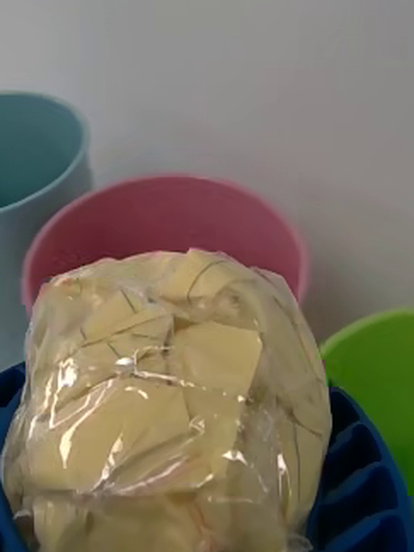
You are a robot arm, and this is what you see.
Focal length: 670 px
In the depth comparison of pixel x=225, y=121 and pixel x=380, y=77, the closer one is pixel x=380, y=77.
Looking through the camera, pixel x=280, y=80 is about 44.2 cm away.
In this image, the depth of pixel x=333, y=510 is roughly 11.1 cm.
